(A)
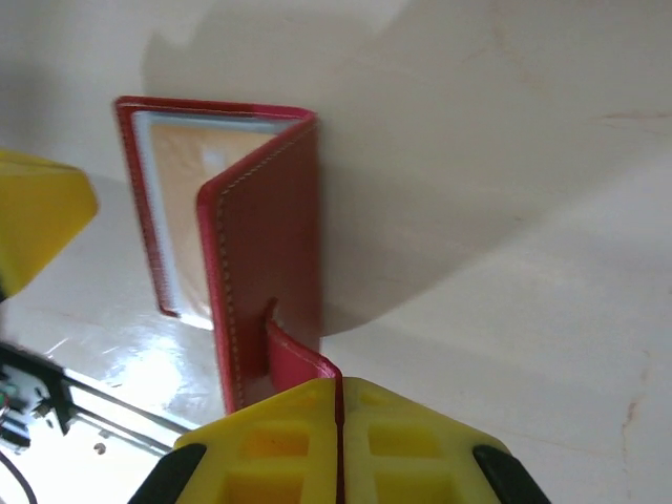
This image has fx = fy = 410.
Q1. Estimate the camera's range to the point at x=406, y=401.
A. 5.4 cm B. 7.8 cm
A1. B

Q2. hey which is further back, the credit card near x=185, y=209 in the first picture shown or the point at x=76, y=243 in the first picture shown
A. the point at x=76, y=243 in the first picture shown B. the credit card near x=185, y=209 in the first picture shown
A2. A

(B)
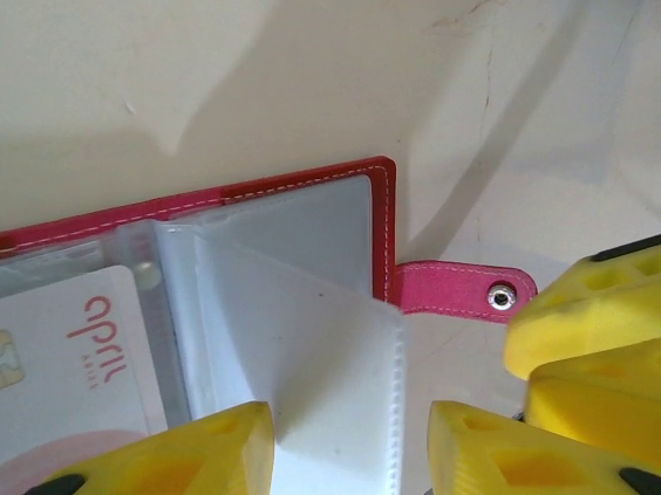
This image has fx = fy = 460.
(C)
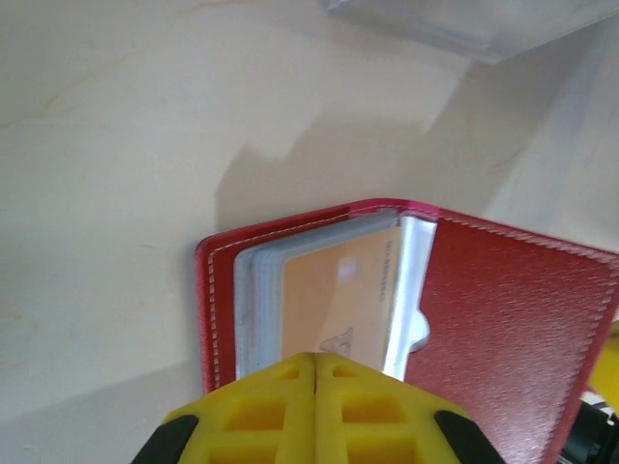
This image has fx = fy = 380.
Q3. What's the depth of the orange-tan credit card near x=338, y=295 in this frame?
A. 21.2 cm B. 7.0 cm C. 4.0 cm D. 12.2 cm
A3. D

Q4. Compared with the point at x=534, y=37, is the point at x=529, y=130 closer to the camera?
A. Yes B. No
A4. B

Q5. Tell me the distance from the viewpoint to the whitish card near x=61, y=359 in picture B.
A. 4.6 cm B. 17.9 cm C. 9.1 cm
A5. C

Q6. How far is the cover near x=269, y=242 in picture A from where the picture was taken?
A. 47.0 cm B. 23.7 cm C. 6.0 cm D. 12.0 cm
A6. D

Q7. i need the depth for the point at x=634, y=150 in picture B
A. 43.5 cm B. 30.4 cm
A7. B

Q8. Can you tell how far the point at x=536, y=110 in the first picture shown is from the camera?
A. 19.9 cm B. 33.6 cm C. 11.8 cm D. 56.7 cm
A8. C

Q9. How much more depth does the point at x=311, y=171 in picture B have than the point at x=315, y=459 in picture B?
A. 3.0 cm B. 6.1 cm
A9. A

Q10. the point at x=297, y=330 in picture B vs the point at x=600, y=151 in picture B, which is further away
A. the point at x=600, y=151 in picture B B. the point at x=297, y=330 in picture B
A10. A

